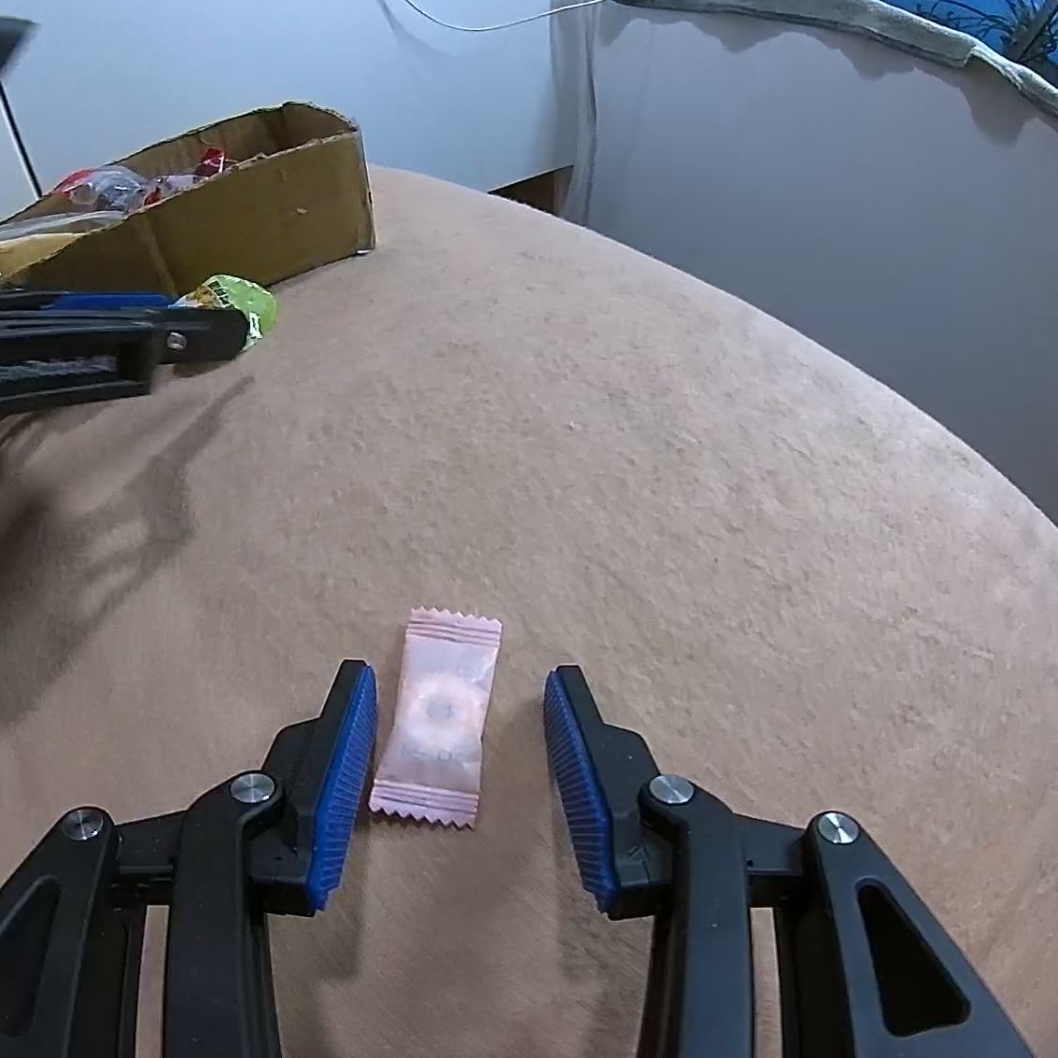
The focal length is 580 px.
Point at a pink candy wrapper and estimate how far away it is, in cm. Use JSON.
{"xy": [430, 759], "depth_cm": 11.5}
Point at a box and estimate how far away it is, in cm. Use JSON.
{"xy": [290, 199], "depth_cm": 21.4}
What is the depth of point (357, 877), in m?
0.10
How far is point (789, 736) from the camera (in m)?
0.11
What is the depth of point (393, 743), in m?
0.12
